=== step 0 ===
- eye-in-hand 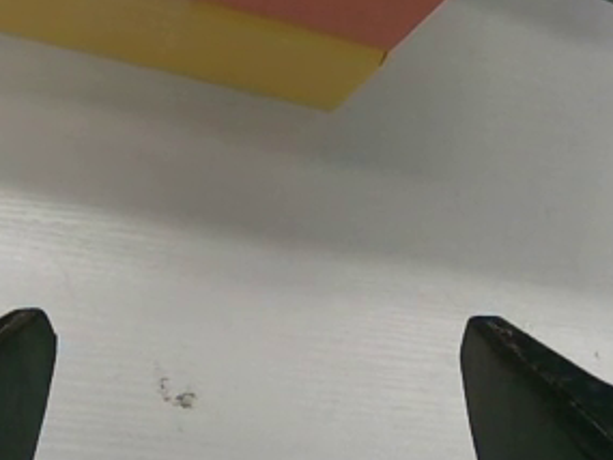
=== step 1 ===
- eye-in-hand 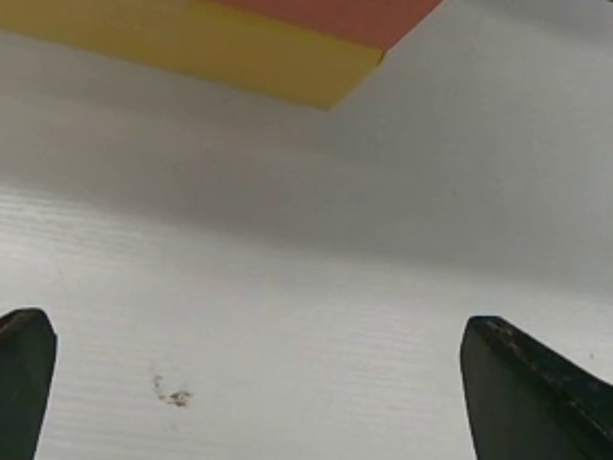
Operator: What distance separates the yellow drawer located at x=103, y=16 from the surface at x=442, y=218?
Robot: 17.3 cm
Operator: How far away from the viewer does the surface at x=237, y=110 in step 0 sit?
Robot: 36.7 cm
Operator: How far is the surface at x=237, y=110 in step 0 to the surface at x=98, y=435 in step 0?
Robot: 14.8 cm
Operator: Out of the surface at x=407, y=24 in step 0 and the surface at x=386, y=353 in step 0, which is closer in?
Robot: the surface at x=407, y=24 in step 0
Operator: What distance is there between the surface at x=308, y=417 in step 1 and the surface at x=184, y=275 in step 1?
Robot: 7.9 cm
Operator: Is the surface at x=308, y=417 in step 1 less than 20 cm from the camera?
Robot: no
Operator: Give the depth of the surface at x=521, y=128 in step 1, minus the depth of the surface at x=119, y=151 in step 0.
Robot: 5.8 cm
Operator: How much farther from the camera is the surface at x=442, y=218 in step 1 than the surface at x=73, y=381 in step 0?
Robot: 5.9 cm
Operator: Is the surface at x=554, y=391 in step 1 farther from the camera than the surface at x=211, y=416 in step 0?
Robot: no
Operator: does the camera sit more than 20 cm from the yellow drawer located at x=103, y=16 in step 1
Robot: yes
